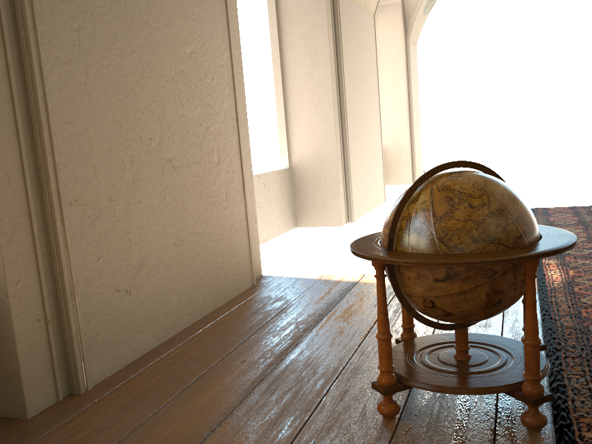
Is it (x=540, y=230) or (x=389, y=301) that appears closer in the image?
(x=540, y=230)

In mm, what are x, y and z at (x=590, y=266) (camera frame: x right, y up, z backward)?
(3162, -478, -6693)

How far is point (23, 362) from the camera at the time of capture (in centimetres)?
391

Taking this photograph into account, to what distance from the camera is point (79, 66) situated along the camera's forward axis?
442cm

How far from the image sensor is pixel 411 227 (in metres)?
3.41

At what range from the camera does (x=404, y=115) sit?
1833cm

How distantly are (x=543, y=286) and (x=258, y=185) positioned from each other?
5082 mm

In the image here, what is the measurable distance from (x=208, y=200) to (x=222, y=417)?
2.87m

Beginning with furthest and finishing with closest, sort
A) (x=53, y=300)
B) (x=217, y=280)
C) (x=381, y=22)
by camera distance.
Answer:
(x=381, y=22), (x=217, y=280), (x=53, y=300)

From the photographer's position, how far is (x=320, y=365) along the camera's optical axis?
14.7ft

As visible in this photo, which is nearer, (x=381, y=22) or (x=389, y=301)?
(x=389, y=301)

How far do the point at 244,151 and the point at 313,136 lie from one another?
13.3 feet

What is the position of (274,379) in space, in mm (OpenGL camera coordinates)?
(-151, -1105, -4287)

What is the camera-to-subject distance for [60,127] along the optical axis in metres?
4.20

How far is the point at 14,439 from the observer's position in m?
3.65

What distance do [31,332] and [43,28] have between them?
2.02m

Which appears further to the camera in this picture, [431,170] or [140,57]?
[140,57]

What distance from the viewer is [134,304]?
16.2ft

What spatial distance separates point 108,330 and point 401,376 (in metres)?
2.29

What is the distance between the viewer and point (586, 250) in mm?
7490

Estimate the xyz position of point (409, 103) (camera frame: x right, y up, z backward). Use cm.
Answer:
(340, 355, -1864)

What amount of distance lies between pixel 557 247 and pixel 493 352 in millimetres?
940

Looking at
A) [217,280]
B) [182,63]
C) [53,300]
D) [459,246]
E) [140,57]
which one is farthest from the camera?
[217,280]
